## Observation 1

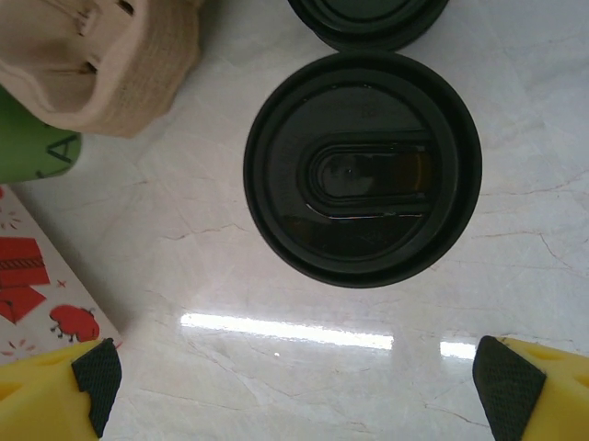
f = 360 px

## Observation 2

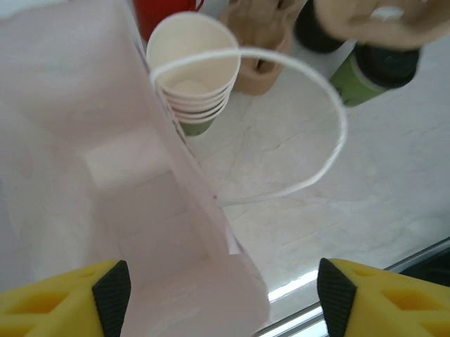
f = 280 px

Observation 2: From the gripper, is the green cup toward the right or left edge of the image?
right
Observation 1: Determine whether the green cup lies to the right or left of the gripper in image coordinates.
left
